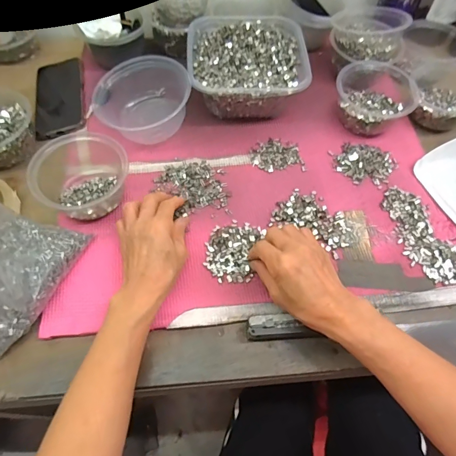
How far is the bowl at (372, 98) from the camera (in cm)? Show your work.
Edge pixels: (337, 98), (419, 98)
Real size ≈ 12.5 cm
Size in the image = 419 - 337 = 82 px
Focal length ≈ 360 px
Depth = focal length × real size / size in the image = 360 × 12.5 / 82 = 54.9 cm
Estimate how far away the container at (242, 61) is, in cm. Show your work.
Edge pixels: (187, 67), (310, 67)
Real size ≈ 19.3 cm
Size in the image = 310 - 187 = 123 px
Depth = focal length × real size / size in the image = 360 × 19.3 / 123 = 56.5 cm
